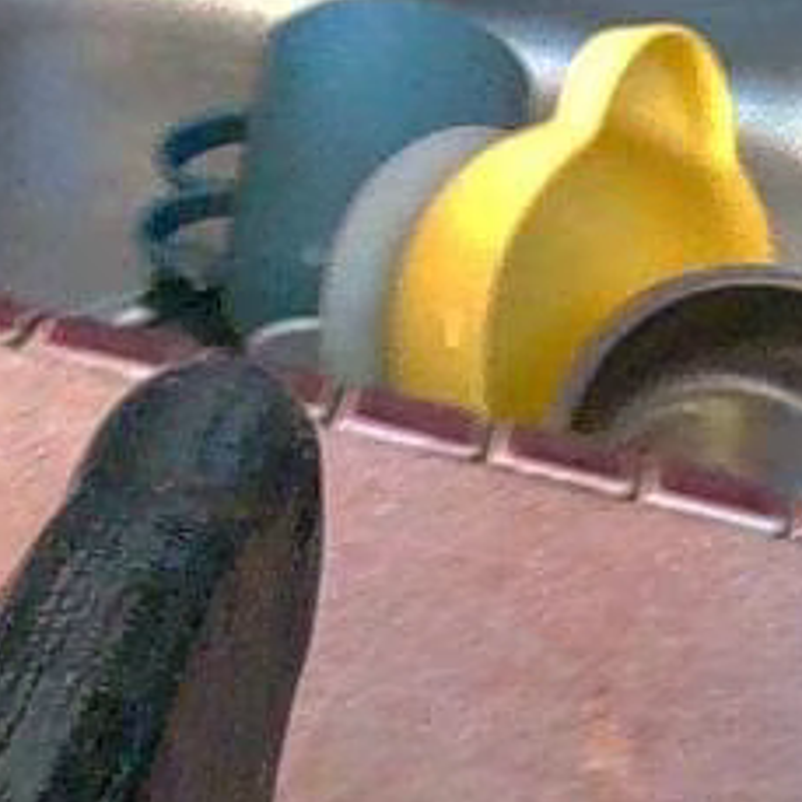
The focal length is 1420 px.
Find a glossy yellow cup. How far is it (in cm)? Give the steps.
Position in the image: (611, 197)
Edge pixels: (389, 353), (730, 113)
Size in the image = sqrt((730 - 389)^2 + (353 - 113)^2) = 417 px
Actual size ≈ 10.5 cm
Depth = focal length * actual size / size in the image = 1420 * 10.5 / 417 = 35.8 cm
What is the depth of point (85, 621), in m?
0.069
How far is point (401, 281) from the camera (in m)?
0.326
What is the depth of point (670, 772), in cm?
14.7
